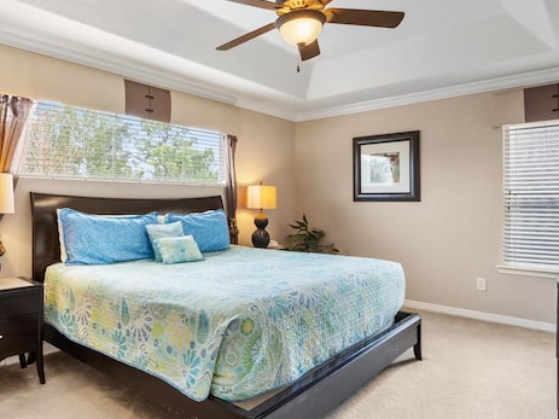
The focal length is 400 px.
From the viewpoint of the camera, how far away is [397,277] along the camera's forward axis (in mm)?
3139

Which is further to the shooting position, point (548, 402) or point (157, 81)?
point (157, 81)

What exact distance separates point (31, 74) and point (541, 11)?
12.7 feet

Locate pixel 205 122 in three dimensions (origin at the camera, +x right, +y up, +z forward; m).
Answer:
(-0.83, 0.98, 4.44)

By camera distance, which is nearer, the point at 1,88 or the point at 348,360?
the point at 348,360

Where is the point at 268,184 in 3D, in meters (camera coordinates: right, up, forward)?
(-0.16, 0.35, 5.45)

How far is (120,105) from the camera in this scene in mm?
3625

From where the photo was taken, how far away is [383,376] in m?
2.97

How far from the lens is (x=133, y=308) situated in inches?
83.7

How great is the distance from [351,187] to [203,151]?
2.03 meters

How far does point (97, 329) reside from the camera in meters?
2.34

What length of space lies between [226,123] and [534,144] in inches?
127

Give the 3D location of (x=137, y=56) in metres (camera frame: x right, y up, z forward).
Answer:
(-1.26, 1.36, 3.44)

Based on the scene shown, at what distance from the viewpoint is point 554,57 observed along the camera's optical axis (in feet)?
12.4

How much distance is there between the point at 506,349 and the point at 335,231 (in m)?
2.43

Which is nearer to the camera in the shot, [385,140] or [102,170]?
[102,170]

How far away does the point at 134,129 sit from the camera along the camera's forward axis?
12.7 feet

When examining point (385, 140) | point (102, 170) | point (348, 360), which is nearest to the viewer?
point (348, 360)

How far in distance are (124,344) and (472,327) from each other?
11.4ft

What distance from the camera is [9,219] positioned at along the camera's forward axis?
9.61 ft

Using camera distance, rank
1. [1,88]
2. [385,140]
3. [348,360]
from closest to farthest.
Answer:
1. [348,360]
2. [1,88]
3. [385,140]

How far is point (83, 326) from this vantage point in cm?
245

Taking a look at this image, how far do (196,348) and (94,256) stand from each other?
1608mm
